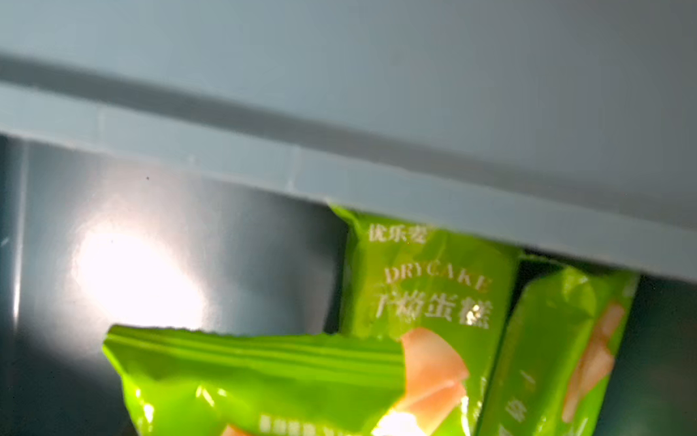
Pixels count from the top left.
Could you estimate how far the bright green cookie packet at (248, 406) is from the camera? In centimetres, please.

I'd estimate 6.7 centimeters.

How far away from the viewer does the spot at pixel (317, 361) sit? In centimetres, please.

The spot at pixel (317, 361) sits about 7.2 centimeters away.

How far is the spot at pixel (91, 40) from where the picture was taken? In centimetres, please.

Around 4.9 centimeters.

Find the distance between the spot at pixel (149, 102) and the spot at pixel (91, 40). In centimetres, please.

Roughly 1.0 centimeters in a straight line.

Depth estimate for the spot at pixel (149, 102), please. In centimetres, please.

Its depth is about 5.2 centimeters.

